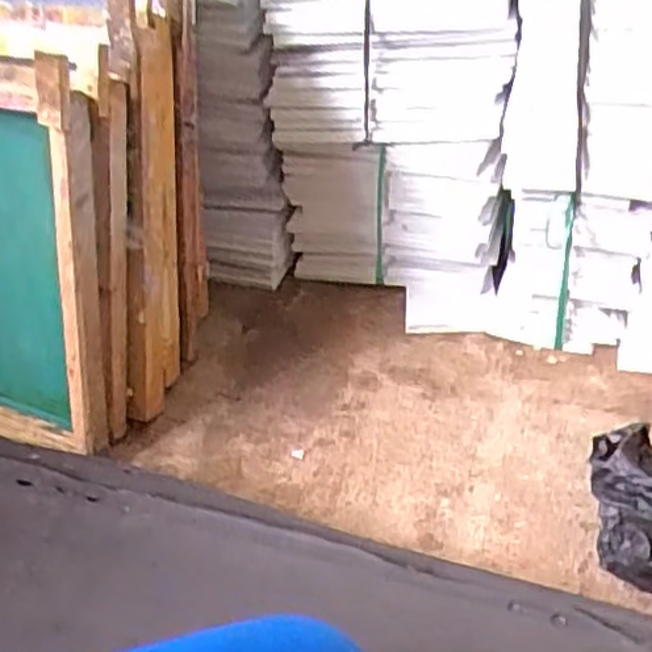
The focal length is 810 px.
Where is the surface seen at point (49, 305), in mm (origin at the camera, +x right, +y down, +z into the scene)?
(-293, -20, 877)

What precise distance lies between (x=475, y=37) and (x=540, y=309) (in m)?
0.311

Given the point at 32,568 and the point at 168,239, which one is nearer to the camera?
the point at 32,568

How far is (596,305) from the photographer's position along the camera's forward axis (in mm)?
928

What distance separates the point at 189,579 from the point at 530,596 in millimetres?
292

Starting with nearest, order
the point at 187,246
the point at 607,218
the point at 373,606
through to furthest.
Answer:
the point at 373,606
the point at 607,218
the point at 187,246

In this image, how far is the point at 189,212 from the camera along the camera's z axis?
3.199 feet

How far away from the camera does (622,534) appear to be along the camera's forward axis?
2.350 ft

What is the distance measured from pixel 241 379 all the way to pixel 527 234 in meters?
0.369

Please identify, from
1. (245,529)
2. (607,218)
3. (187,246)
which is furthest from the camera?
(187,246)

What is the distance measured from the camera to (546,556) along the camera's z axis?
75.2 cm

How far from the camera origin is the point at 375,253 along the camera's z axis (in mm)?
1053

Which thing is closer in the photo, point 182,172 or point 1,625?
point 1,625

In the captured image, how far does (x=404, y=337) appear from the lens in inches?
39.34

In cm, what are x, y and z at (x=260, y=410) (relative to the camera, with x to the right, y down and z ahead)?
(-7.5, 9.8, 93.6)

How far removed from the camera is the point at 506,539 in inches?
30.66

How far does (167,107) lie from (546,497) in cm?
55.9

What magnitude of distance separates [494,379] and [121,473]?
434 millimetres

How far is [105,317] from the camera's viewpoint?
0.843m

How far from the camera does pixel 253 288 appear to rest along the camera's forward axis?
1098mm

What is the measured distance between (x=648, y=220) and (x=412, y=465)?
35.2cm

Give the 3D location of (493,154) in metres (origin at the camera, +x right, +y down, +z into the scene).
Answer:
(0.188, -0.191, 0.928)

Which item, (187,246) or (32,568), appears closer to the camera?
(32,568)
